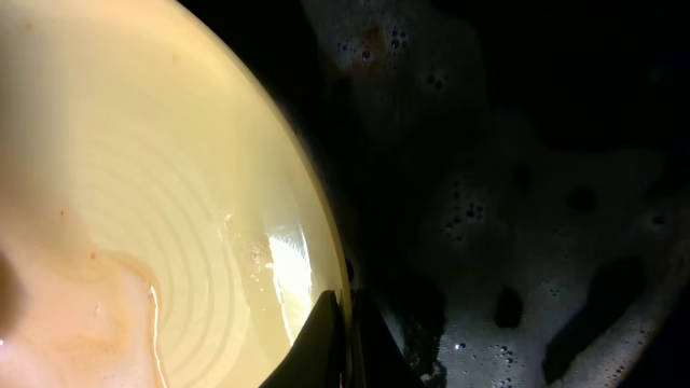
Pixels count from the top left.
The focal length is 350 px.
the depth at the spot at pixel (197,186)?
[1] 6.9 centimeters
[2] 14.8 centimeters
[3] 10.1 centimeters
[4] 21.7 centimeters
[3]
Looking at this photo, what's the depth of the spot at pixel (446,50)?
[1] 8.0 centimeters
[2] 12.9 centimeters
[1]
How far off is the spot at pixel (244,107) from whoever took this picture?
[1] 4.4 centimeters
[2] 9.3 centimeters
[2]
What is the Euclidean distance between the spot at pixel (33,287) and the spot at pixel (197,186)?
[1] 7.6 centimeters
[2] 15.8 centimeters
[1]
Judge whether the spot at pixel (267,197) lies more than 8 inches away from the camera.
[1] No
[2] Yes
[1]
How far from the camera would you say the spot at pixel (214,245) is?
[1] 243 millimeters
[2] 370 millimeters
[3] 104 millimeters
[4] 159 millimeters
[3]
